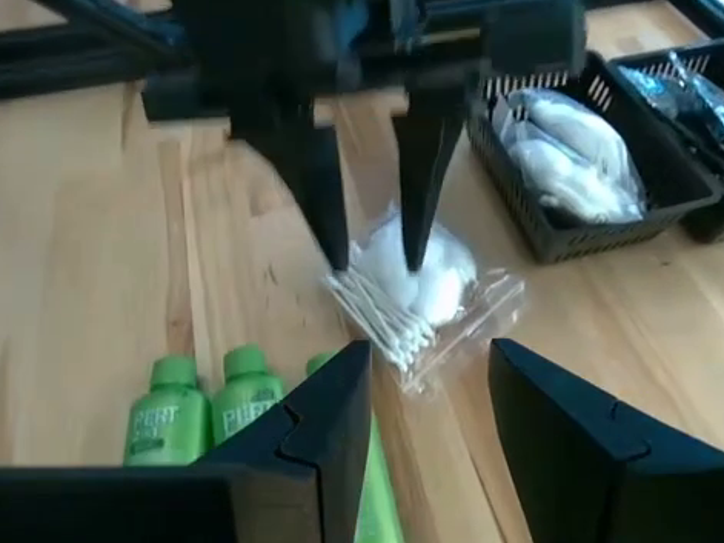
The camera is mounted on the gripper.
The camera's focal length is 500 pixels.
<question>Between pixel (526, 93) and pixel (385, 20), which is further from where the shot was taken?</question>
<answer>pixel (526, 93)</answer>
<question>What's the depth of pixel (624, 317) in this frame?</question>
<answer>29.3 cm</answer>
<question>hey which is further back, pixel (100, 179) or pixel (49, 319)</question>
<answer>pixel (100, 179)</answer>
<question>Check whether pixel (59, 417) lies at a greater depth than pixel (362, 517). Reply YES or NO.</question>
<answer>YES</answer>
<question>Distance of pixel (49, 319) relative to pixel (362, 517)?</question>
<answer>22.1 cm</answer>
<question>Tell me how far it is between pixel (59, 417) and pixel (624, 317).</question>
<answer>32.4 cm</answer>
